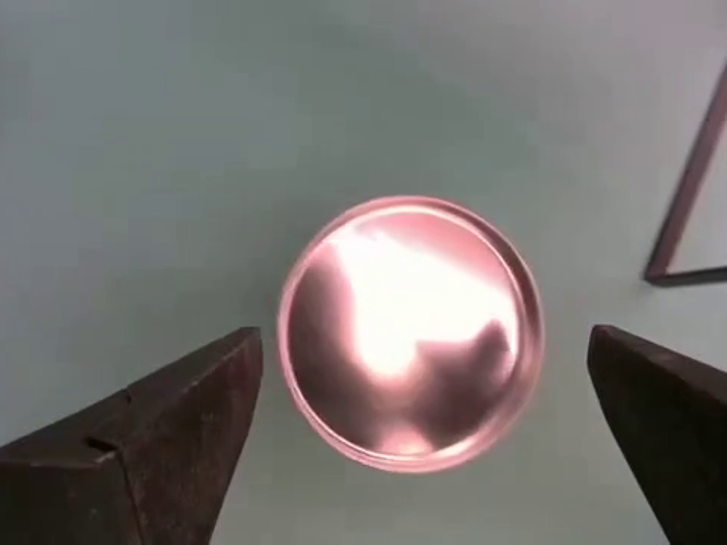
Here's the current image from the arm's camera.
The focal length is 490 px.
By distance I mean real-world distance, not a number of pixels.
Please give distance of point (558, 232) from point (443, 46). approximately 111 mm
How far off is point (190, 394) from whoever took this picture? approximately 77 mm
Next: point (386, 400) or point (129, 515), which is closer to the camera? point (129, 515)
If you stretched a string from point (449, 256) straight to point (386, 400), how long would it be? approximately 43 mm
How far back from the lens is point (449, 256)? approximately 138 mm
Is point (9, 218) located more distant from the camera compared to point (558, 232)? nope
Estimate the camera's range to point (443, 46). approximately 247 mm
